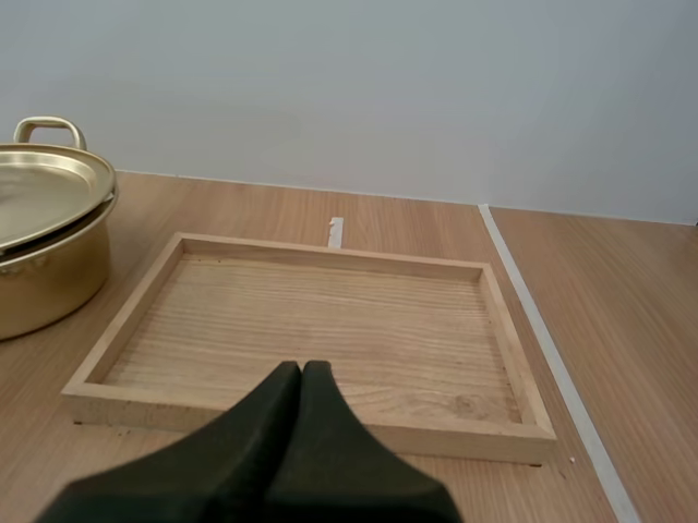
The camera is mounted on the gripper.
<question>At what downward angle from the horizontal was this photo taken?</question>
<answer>Around 35 deg.</answer>
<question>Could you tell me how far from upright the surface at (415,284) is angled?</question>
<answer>Around 86 deg.</answer>
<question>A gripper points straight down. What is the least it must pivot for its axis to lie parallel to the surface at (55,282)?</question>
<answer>Around 12 deg.</answer>
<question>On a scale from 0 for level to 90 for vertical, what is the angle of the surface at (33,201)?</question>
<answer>Around 7 deg.</answer>
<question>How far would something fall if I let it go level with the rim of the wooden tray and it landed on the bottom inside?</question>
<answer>Around 1.7 cm.</answer>
